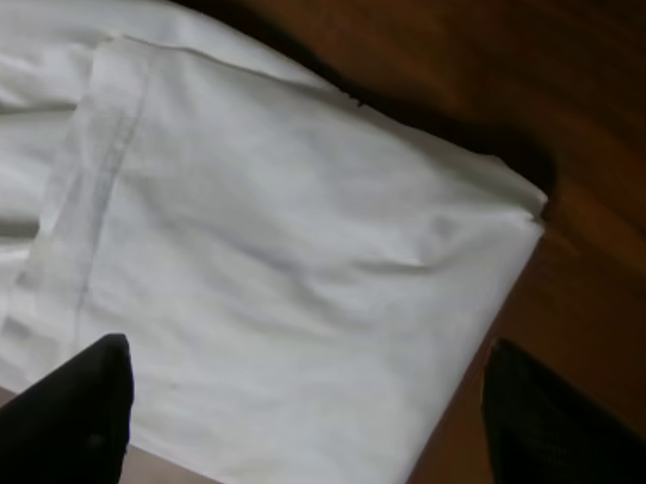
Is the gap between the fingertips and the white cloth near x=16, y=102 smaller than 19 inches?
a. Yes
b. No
a.
